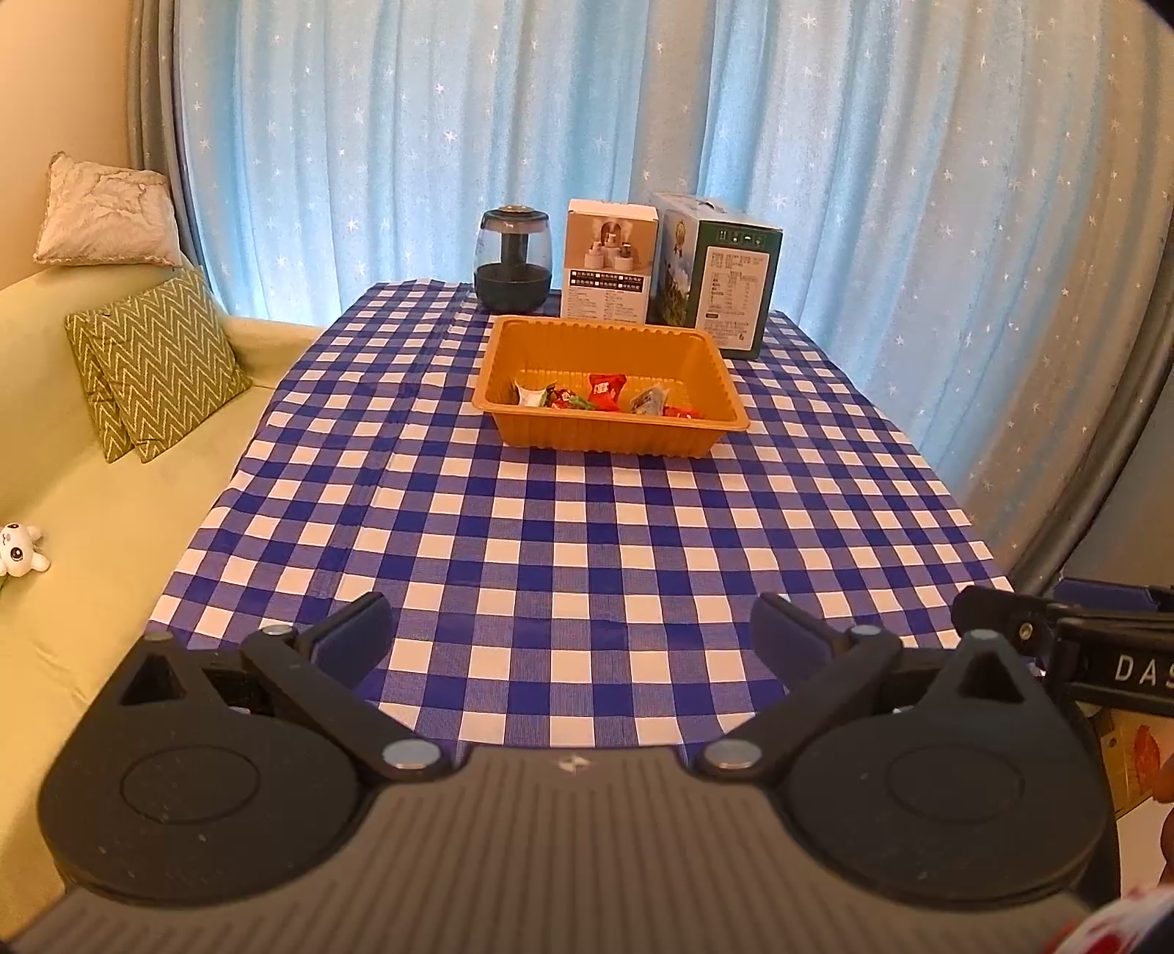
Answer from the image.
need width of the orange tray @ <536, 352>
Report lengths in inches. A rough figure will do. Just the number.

11

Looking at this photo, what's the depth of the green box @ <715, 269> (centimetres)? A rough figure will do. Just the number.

70

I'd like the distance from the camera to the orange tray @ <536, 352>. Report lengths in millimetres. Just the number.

685

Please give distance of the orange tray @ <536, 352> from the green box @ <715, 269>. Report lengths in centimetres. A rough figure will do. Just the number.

27

